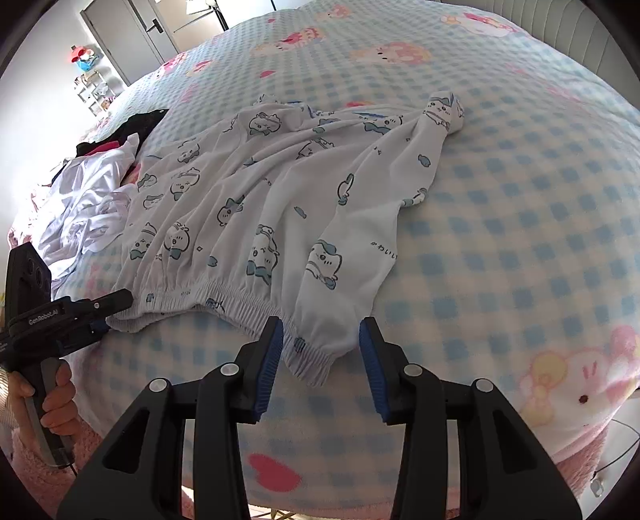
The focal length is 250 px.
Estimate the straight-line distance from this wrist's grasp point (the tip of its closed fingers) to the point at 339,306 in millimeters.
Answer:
16

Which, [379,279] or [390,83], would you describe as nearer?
[379,279]

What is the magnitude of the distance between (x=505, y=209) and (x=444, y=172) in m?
0.061

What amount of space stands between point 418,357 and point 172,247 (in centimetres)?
21.0

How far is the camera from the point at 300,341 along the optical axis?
12.8cm

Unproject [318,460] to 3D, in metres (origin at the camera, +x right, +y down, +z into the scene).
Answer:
(0.000, 0.127, 0.120)

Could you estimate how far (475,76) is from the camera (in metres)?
0.226

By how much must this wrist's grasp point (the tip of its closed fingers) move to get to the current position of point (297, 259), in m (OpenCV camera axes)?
(-0.015, -0.038, 0.031)

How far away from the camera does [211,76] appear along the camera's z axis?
48.5 centimetres

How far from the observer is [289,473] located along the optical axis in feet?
0.389

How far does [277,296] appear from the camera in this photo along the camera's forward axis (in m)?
0.152

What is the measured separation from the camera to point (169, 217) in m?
0.209

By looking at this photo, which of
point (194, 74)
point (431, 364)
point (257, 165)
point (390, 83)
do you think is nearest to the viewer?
point (431, 364)

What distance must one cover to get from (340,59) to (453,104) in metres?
0.308

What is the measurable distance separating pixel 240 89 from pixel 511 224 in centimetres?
48.4

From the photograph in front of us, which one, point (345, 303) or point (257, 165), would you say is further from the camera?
point (257, 165)

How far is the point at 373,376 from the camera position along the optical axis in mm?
84

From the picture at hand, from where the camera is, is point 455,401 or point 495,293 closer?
point 455,401

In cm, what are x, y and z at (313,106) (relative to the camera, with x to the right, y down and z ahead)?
(-0.7, -20.9, 28.6)

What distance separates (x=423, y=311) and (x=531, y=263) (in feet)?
0.303

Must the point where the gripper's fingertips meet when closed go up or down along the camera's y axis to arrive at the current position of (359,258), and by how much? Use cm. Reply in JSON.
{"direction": "up", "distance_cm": 3.9}

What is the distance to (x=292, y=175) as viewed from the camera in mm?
193

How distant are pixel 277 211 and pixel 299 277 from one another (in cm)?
5.6

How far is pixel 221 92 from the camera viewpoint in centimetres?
39.5

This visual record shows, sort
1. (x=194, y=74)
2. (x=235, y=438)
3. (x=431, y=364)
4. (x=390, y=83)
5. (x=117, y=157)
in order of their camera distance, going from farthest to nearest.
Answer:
(x=194, y=74), (x=117, y=157), (x=390, y=83), (x=431, y=364), (x=235, y=438)

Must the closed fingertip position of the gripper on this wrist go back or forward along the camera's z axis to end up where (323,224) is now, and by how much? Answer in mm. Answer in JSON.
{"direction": "forward", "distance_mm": 45}

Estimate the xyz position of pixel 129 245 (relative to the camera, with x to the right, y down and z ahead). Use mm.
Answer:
(-208, -18, 213)
